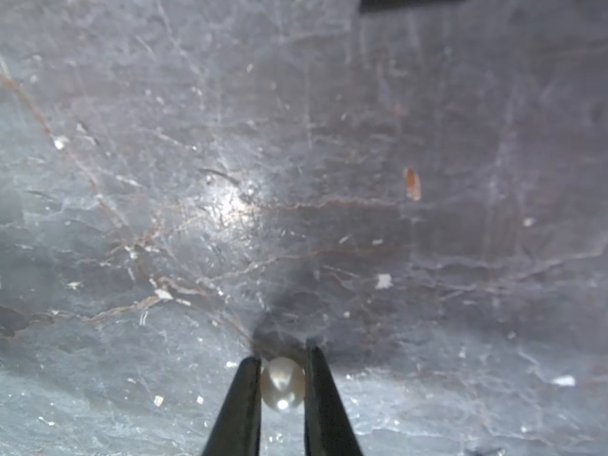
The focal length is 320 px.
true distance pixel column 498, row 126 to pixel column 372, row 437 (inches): 3.9
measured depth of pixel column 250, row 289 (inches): 3.6
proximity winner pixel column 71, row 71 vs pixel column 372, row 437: pixel column 71, row 71
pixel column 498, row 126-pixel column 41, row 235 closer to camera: pixel column 498, row 126
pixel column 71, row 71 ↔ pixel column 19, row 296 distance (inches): 3.4
